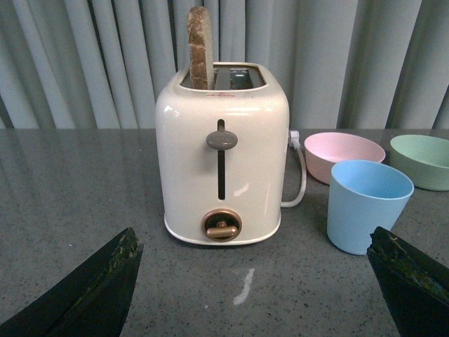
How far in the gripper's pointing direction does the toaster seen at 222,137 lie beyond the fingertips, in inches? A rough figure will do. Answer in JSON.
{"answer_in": 5}
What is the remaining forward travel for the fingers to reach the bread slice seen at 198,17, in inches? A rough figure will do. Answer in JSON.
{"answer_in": 9}
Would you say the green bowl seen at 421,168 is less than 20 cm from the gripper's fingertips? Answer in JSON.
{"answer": false}
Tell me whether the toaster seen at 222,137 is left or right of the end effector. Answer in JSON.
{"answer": "left"}
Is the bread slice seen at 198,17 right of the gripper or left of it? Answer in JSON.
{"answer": "left"}
